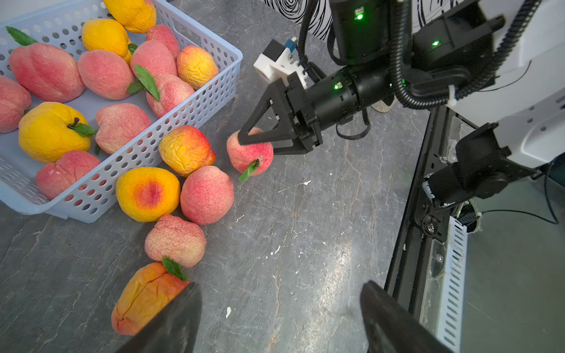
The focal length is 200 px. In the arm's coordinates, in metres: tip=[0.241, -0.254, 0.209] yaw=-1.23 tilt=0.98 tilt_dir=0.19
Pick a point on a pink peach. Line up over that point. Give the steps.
Pink peach: at (251, 153)
Where the gripper would land: (246, 291)
Error right in the image ≈ -0.012 m (as if seen from straight overhead; perspective puts the point's pixel right of the landing spot)
Error up in the image ≈ 0.157 m
Image right, in the arm's axes = (cos(yaw), sin(yaw)) = (cos(-1.23), sin(-1.23)) = (0.334, -0.942)
Image up, in the arm's axes = (-sin(yaw), cos(yaw)) = (0.942, 0.334)
Move = error right × image right + error up × image up = -0.012 × (0.334, -0.942) + 0.157 × (0.942, 0.334) = (0.144, 0.064) m
Target = tip + move = (0.241, -0.254) + (0.144, 0.064) = (0.385, -0.190) m
Distance to move = √(0.144² + 0.064²) = 0.158 m
Lined up before the move (within 0.02 m)? 0.158 ≥ 0.02, so no
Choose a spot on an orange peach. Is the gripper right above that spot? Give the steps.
Orange peach: at (144, 297)
Where the gripper would land: (246, 291)
Error right in the image ≈ -0.108 m
Error up in the image ≈ -0.005 m
Image right, in the arm's axes = (cos(yaw), sin(yaw)) = (cos(-1.23), sin(-1.23)) = (0.334, -0.942)
Image up, in the arm's axes = (-sin(yaw), cos(yaw)) = (0.942, 0.334)
Move = error right × image right + error up × image up = -0.108 × (0.334, -0.942) + (-0.005) × (0.942, 0.334) = (-0.041, 0.100) m
Target = tip + move = (0.241, -0.254) + (-0.041, 0.100) = (0.200, -0.154) m
Distance to move = √((-0.041)² + 0.100²) = 0.108 m
Lined up (within 0.02 m)? 0.108 ≥ 0.02, so no
